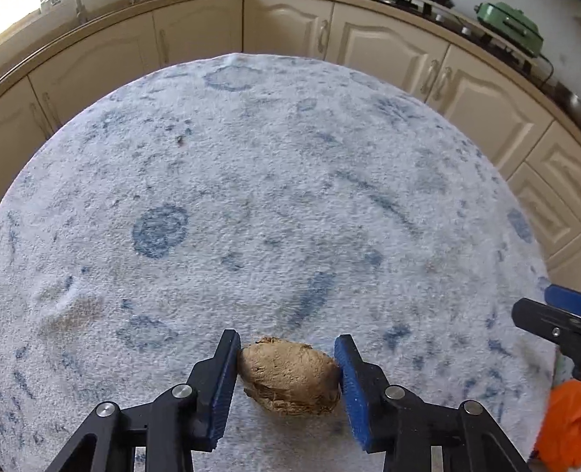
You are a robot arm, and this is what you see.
Of pixel x=387, y=108 and pixel x=386, y=205, the one farther from the camera is pixel x=387, y=108.
In terms of distance to the camera, between pixel x=301, y=240 and pixel x=384, y=191 the larger belongs to pixel x=384, y=191.
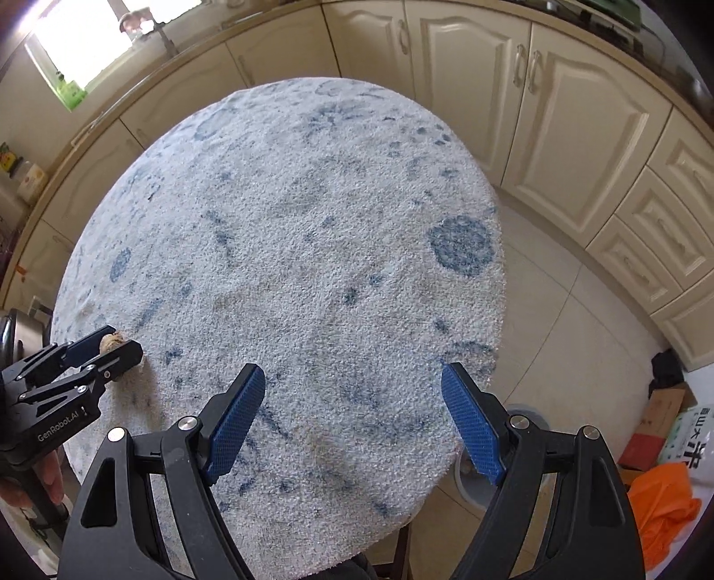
Of pixel x=356, y=500 and pixel x=576, y=312, the one farther from the camera is pixel x=576, y=312.
In terms of distance to the camera, between pixel x=133, y=157 and pixel x=271, y=72 the larger belongs to pixel x=271, y=72.
